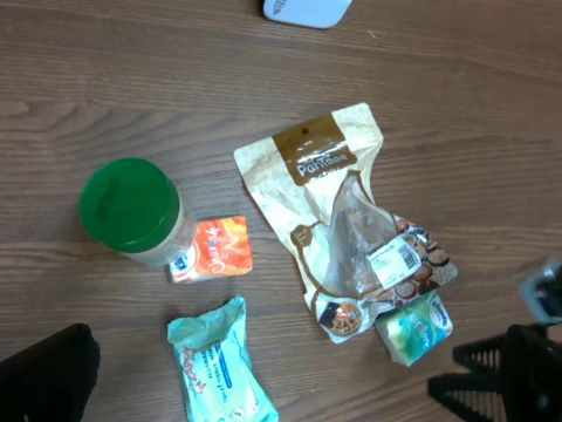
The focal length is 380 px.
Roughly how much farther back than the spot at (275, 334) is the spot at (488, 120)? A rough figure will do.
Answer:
117 millimeters
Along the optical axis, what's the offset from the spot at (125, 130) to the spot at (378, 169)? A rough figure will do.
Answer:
81 millimeters
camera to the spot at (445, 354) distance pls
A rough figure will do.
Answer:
441 millimeters
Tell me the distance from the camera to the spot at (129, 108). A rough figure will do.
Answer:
359 millimeters
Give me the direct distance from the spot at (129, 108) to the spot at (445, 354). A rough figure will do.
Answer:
435 millimeters
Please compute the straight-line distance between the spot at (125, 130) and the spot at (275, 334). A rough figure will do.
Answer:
244 millimeters
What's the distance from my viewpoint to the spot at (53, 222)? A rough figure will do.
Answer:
329 millimeters
